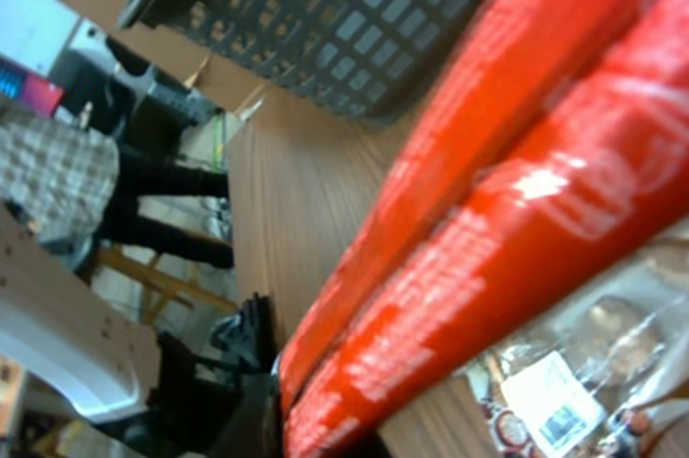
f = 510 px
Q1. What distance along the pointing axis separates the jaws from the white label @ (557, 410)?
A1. 0.131 metres along the approach axis.

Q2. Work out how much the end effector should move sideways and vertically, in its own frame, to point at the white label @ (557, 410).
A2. It's 0.132 metres to the right and 0.136 metres down in the gripper's frame.

